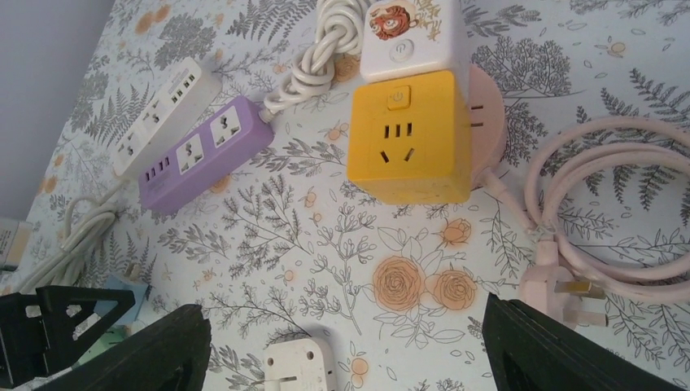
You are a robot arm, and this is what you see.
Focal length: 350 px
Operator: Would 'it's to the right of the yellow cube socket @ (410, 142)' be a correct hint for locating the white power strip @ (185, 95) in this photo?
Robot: No
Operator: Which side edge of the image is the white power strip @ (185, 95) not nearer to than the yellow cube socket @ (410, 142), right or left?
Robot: Right
